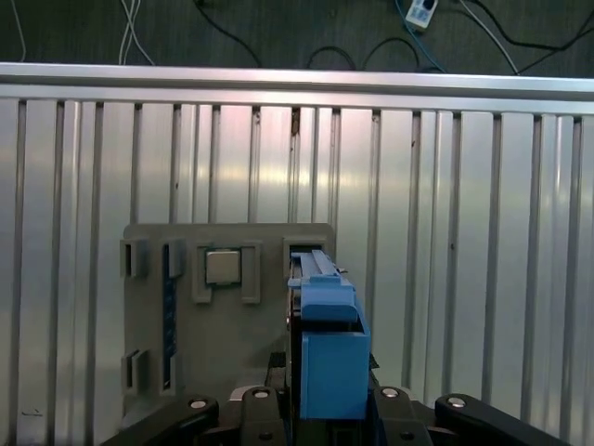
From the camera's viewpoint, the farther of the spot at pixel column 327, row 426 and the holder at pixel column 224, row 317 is the holder at pixel column 224, row 317.
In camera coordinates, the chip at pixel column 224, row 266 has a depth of 35.1 cm.
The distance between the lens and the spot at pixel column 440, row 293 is 36.5 cm.
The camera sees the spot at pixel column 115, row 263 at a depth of 37.1 cm.
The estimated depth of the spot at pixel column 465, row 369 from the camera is 36.4 cm.
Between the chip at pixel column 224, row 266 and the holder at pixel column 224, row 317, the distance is 5.2 cm.
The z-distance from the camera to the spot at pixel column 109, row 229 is 37.1 cm.
